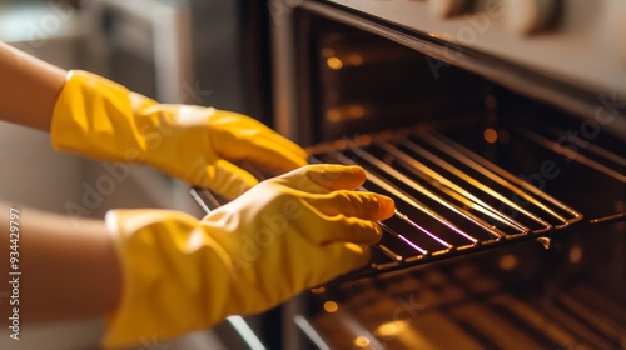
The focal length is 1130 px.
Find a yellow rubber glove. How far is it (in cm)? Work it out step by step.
Position in the image: (168, 135)
Edges: (55, 108), (306, 163)
Size in the image = sqrt((306 - 55)^2 + (163 - 108)^2) = 257 px
Actual size: about 25.0 cm
Depth = focal length * actual size / size in the image = 1130 * 25.0 / 257 = 109.9 cm
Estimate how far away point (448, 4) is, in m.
0.86
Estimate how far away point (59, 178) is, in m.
1.19
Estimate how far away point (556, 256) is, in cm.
129.2
